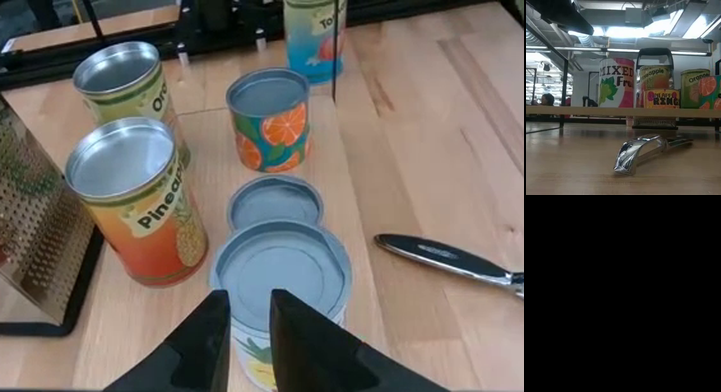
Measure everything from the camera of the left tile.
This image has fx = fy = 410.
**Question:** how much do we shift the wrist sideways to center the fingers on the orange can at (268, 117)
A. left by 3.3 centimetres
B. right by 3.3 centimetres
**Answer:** B. right by 3.3 centimetres

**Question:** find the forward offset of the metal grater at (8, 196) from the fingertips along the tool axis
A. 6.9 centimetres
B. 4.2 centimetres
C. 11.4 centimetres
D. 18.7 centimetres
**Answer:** D. 18.7 centimetres

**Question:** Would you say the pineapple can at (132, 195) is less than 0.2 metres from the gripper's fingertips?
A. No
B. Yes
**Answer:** B. Yes

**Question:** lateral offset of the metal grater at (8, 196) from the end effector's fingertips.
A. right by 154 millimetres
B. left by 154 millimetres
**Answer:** B. left by 154 millimetres

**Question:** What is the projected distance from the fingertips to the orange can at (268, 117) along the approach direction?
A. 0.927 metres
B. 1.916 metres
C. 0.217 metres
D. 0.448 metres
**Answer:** C. 0.217 metres

